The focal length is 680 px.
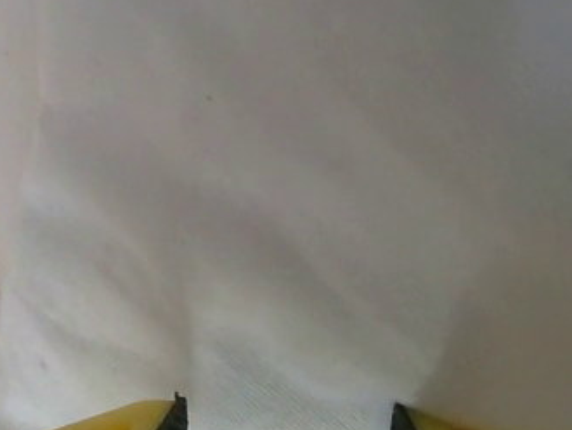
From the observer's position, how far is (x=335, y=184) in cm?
8.0

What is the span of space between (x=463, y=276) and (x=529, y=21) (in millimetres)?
28

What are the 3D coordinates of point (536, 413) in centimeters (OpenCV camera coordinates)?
(2.8, 2.2, 7.6)

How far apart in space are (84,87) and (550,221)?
0.067 meters

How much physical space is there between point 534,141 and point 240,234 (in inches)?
1.62

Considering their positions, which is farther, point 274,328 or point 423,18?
point 274,328

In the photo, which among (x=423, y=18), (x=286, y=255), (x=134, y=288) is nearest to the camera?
(x=423, y=18)

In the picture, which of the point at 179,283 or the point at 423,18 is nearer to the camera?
the point at 423,18

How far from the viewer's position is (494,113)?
0.066 meters

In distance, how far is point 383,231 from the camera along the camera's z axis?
0.078 meters

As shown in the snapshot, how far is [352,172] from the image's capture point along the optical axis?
0.078 m

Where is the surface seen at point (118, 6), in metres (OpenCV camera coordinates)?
(-0.022, -0.028, 0.089)

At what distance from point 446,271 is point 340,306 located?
16 mm

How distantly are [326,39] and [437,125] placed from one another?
0.016 m

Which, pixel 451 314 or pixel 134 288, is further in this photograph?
pixel 134 288

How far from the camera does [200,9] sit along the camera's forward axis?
8.3 cm

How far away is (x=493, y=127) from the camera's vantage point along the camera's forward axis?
6.6 centimetres

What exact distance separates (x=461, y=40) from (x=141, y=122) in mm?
49

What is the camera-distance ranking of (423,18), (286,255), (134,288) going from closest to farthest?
1. (423,18)
2. (286,255)
3. (134,288)

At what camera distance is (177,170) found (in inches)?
3.72

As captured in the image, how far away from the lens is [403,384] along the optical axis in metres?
0.087

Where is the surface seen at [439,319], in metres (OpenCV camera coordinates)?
(0.018, 0.012, 0.079)

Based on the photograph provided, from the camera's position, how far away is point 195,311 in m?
0.103
